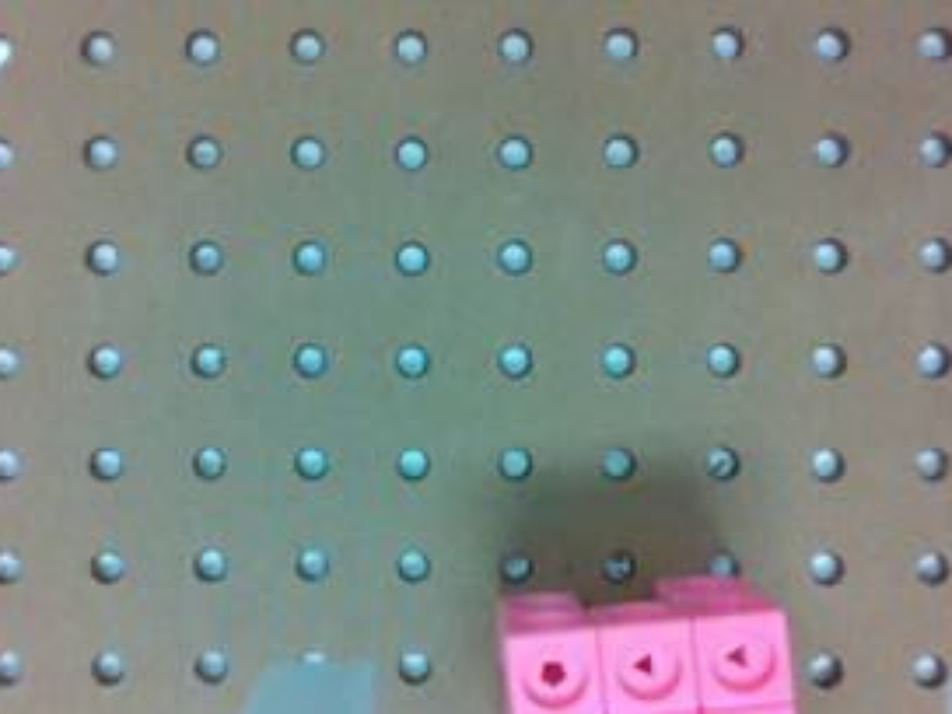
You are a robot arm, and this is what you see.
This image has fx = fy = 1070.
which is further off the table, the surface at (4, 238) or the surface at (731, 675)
the surface at (731, 675)
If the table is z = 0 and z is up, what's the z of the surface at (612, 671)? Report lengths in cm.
about 4.0 cm
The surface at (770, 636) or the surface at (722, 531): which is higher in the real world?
the surface at (770, 636)
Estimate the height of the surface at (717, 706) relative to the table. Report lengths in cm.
about 4.0 cm
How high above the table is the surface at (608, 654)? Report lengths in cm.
about 3.9 cm
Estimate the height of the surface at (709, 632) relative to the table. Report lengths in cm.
about 4.0 cm
